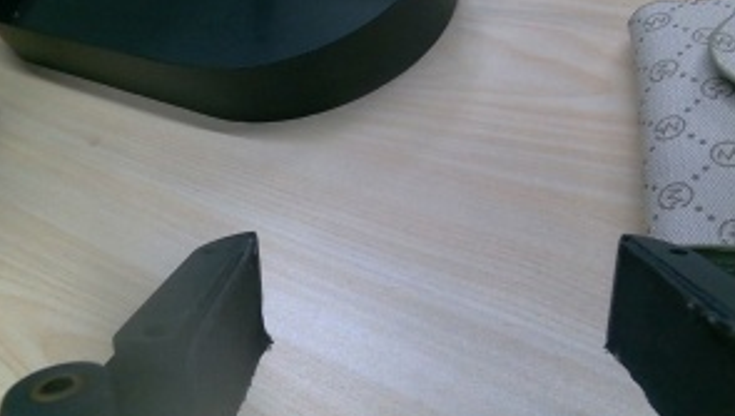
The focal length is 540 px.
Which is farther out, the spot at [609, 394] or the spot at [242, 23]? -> The spot at [242, 23]
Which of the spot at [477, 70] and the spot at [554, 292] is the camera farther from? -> The spot at [477, 70]
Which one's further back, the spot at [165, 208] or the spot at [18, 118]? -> The spot at [18, 118]
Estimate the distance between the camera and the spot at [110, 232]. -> Around 21.6 cm
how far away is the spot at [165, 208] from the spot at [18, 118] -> Around 12.5 cm
